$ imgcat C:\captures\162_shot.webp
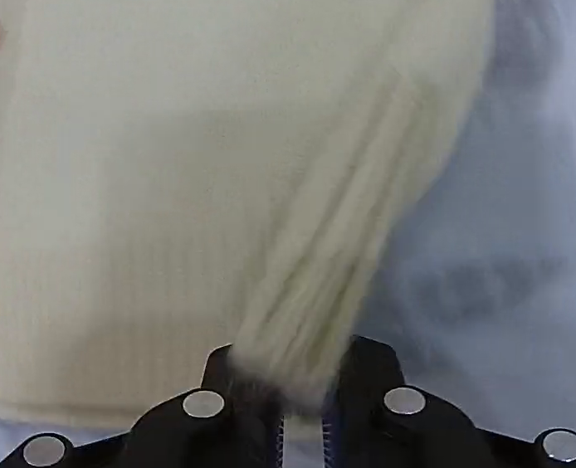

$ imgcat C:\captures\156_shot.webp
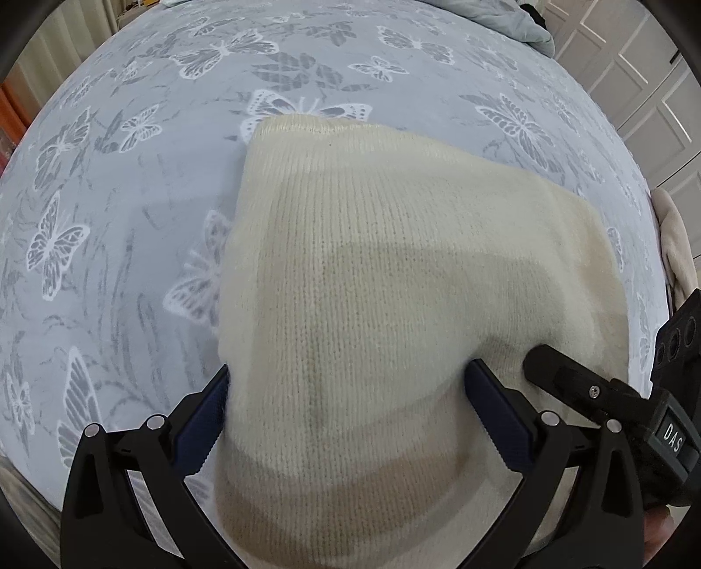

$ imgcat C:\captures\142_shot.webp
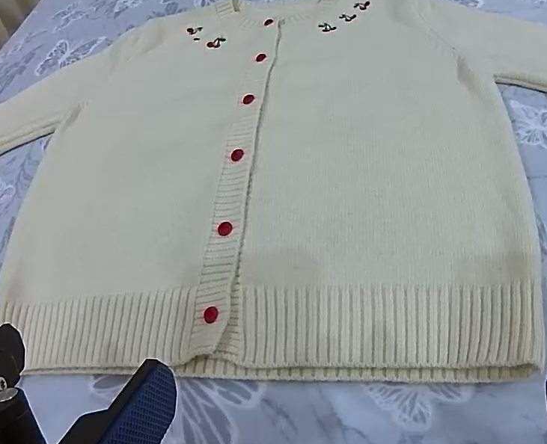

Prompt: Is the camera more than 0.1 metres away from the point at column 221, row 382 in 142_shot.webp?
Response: Yes.

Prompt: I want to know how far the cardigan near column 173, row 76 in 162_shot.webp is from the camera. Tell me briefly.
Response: It's roughly 0.174 metres from the lens.

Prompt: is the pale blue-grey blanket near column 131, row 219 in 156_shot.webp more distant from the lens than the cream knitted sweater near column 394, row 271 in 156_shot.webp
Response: Yes.

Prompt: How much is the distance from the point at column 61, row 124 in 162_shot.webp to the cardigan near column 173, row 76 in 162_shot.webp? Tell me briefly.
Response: Estimated: 0.058 metres.

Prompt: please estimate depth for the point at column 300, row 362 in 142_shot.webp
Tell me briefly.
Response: Roughly 0.290 metres.

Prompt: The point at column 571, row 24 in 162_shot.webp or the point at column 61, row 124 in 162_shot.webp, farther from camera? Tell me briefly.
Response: That would be the point at column 61, row 124 in 162_shot.webp.

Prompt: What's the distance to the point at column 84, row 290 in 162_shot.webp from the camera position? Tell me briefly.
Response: About 0.171 metres.

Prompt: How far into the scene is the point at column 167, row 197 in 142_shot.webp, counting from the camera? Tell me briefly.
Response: Around 0.410 metres.

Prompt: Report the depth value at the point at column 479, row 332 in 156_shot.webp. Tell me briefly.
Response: Somewhere near 0.107 metres.

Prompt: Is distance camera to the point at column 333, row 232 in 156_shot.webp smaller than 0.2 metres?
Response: Yes.

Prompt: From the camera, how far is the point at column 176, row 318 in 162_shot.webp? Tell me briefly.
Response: Looks like 0.154 metres.

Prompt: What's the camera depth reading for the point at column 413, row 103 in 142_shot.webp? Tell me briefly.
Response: Close to 0.416 metres.

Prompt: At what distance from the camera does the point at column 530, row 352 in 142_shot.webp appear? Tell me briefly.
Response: 0.247 metres from the camera.

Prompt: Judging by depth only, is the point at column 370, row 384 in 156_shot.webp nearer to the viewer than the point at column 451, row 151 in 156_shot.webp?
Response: Yes.

